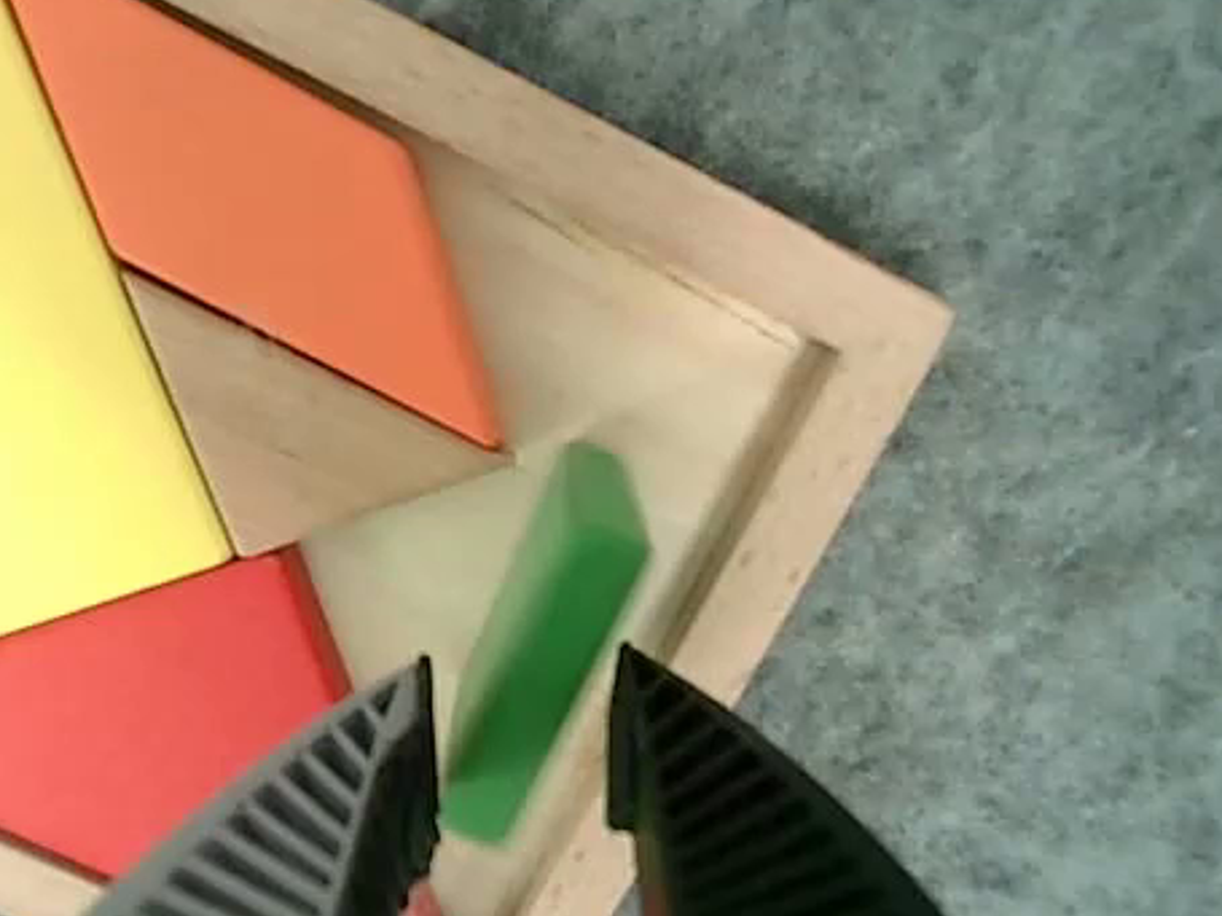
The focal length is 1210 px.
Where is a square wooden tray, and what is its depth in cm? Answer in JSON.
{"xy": [868, 339], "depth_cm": 14.0}
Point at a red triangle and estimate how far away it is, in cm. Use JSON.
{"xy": [84, 715], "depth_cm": 15.8}
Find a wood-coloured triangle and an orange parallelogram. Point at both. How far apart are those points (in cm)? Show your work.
Wood-coloured triangle: at (286, 436), depth ≈ 14.2 cm
Orange parallelogram: at (248, 189), depth ≈ 13.4 cm
Offset in the image plane ≈ 2.7 cm
Depth offset = 14.2 - 13.4 = 0.8 cm
Distance = sqrt(offset in the image plane^2 + depth offset^2) = sqrt(2.7^2 + 0.8^2) = 2.8 cm
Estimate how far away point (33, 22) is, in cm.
13.0
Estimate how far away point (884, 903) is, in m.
0.09
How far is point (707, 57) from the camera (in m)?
0.14
